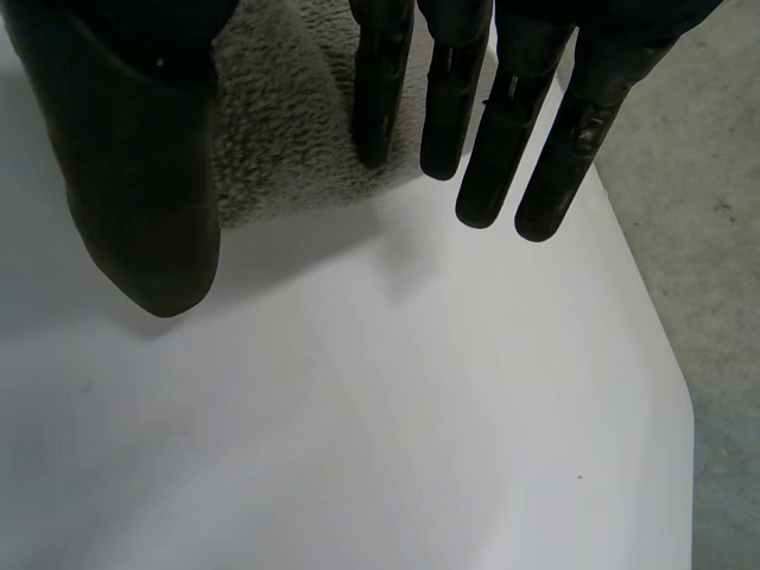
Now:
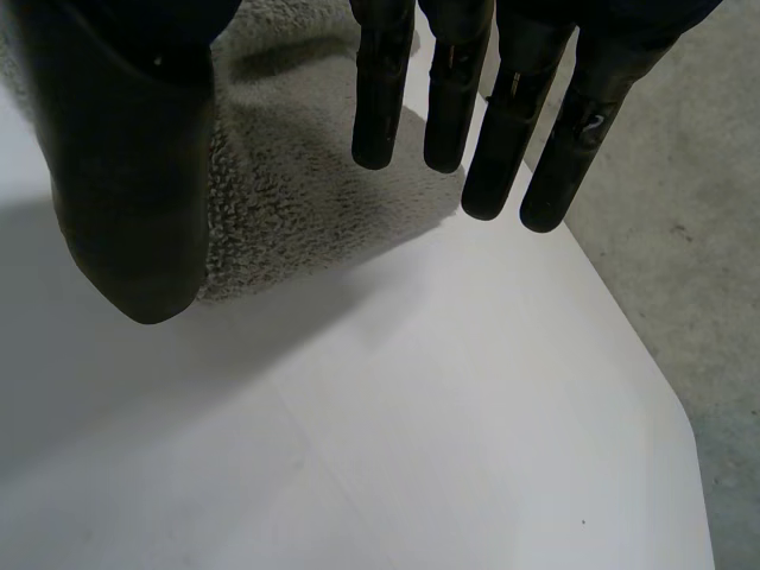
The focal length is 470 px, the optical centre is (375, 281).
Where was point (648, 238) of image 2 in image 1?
[689, 213]
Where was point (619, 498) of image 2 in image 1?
[617, 465]
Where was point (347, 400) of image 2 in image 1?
[365, 320]
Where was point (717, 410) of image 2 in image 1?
[723, 398]
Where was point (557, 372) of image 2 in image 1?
[576, 333]
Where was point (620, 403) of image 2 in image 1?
[631, 375]
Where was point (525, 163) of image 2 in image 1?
hidden
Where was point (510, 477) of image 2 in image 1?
[516, 427]
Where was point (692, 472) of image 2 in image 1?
[687, 453]
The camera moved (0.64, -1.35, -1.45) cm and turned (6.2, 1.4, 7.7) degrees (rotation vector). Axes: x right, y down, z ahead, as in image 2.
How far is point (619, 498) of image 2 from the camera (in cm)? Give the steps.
In image 1: (617, 465)
Lens distortion: small
Without the rotation = (617, 465) rotated by (-6.2, -1.4, -7.7) degrees = (640, 488)
Disparity in x = 640 - 619 = 21 px
Pixels from centre = 640 - 375 = 265 px
Depth = (focal length × move right - pixels from centre × move ahead) / disparity = (470 × 0.64 - 265 × (-1.45)) / 21 = (300.8 - (-384.25)) / 21 = 685.05 / 21 = 32.6 cm
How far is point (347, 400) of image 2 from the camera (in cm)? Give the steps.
In image 1: (365, 320)
Lens distortion: small
Without the rotation = (365, 320) rotated by (-6.2, -1.4, -7.7) degrees = (362, 374)
Disparity in y = 374 - 400 = -26 px
Pixels from centre = 374 - 281 = 93 px
Depth = (focal length × move down - pixels from centre × move ahead) / disparity = (470 × (-1.35) - 93 × (-1.45)) / (-26) = (-634.5 - (-134.85)) / (-26) = -499.65 / (-26) = 19.2 cm
